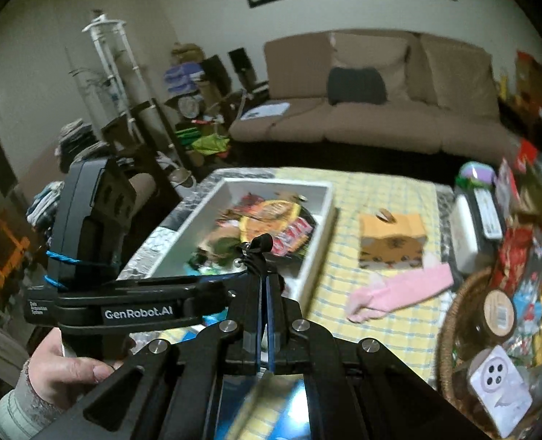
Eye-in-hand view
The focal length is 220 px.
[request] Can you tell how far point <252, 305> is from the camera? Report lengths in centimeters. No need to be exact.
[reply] ~9 cm.
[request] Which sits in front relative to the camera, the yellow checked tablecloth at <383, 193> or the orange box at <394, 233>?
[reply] The orange box.
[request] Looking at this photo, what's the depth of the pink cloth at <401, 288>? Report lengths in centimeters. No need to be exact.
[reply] ~37 cm.
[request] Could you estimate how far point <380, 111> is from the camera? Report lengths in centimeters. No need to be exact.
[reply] ~104 cm.
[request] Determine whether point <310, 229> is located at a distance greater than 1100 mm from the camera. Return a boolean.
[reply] False
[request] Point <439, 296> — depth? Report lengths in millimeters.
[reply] ~336 mm.
